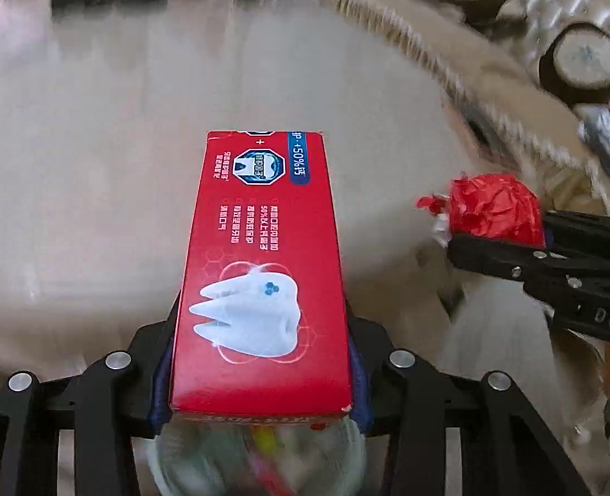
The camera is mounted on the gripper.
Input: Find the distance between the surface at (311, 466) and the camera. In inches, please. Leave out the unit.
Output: 15.3
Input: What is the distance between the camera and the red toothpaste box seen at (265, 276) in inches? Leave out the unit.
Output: 3.6
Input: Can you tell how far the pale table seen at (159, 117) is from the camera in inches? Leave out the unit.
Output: 9.9
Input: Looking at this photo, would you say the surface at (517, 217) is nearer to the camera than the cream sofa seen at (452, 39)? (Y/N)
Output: Y.
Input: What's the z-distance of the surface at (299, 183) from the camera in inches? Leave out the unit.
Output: 4.4
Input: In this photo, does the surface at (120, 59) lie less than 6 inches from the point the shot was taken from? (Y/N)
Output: N.
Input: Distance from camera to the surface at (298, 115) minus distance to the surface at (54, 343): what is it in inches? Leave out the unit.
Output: 6.0
